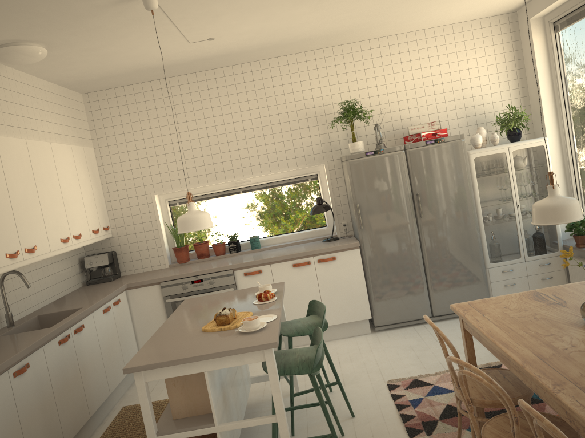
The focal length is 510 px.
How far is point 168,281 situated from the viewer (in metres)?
4.86

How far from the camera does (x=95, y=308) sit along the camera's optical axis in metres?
4.11

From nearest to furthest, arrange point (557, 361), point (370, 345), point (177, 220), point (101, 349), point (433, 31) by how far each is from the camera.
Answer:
point (557, 361) < point (177, 220) < point (101, 349) < point (370, 345) < point (433, 31)

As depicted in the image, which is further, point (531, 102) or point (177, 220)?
point (531, 102)

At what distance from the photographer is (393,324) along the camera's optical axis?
4.97m

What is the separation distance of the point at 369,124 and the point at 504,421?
3.57 m

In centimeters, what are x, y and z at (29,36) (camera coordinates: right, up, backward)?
(-176, 120, -339)

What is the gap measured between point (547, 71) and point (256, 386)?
4082 millimetres

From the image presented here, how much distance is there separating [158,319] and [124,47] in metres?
2.52

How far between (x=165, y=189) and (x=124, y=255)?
2.75ft

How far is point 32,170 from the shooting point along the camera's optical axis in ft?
13.2

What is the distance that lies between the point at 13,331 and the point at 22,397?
2.91ft

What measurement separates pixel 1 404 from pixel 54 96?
289 cm

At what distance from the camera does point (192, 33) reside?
13.0 feet

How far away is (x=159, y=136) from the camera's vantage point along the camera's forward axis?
17.5 ft

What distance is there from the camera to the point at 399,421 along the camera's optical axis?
3238 mm

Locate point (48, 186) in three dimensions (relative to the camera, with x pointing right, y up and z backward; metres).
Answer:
(-2.03, 0.24, -4.23)

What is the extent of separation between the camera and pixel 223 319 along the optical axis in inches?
116

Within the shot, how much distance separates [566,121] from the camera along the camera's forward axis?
195 inches

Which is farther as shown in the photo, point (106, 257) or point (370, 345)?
point (106, 257)

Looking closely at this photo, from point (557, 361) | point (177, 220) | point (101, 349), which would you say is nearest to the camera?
point (557, 361)

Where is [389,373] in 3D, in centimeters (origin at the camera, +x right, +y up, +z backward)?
(76, -125, -397)

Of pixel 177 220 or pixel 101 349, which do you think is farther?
pixel 101 349
